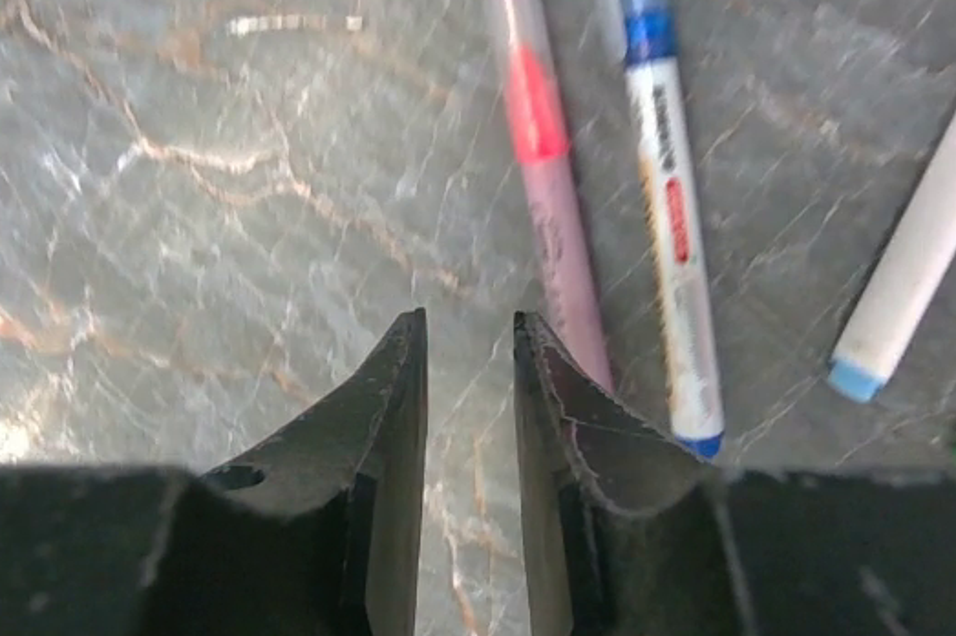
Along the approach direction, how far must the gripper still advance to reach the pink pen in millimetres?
71 mm.
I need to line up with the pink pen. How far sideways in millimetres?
Right by 9 mm.
